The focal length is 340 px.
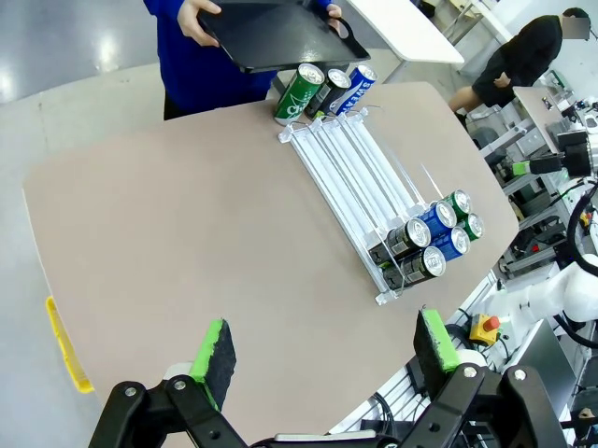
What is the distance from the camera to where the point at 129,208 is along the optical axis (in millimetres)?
476

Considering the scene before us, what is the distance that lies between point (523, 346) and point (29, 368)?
5.845ft

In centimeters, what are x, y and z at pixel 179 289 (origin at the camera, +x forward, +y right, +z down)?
(46.8, -17.3, 9.0)

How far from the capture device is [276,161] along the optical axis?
62.4 cm

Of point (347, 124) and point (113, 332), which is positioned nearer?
point (113, 332)

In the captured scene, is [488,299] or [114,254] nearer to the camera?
[114,254]

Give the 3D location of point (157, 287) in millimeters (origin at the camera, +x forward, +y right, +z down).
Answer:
(454, -203, 84)

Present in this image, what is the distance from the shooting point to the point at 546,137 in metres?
1.695

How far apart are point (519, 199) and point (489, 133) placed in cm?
64.5

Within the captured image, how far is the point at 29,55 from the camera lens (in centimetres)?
132.8

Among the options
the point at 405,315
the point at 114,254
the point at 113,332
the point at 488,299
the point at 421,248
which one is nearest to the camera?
the point at 113,332

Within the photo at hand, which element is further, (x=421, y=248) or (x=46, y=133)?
(x=46, y=133)

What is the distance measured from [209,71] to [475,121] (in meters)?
3.128

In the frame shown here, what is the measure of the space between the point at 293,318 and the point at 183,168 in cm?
30.7

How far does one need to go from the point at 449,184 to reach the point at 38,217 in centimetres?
92.6

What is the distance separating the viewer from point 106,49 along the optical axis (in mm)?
1578

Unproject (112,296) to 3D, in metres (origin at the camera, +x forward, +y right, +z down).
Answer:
(0.420, -0.261, 0.096)

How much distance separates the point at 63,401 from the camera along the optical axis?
3.009ft

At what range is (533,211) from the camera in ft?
7.360

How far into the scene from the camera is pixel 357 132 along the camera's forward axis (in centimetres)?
74.8

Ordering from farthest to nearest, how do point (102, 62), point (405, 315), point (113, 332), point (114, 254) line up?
point (102, 62) → point (405, 315) → point (114, 254) → point (113, 332)

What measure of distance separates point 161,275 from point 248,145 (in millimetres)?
288

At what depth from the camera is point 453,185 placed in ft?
2.815
